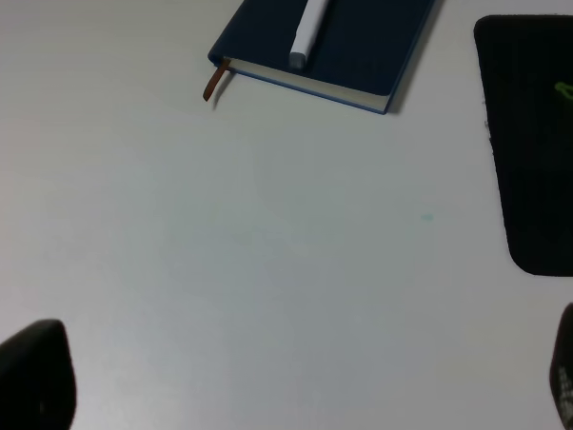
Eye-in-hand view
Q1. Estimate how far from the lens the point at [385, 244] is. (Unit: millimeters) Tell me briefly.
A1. The point at [385, 244] sits 392 millimeters from the camera.

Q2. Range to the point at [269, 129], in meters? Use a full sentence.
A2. The range from the camera to the point at [269, 129] is 0.451 meters.

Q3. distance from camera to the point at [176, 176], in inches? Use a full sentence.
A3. The point at [176, 176] has a depth from the camera of 17.0 inches.

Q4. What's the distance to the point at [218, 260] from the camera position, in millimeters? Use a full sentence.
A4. The distance between the lens and the point at [218, 260] is 392 millimeters.

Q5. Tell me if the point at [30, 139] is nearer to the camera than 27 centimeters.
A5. No

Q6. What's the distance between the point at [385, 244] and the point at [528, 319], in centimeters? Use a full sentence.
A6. The segment joining the point at [385, 244] and the point at [528, 319] has a length of 9.9 centimeters.

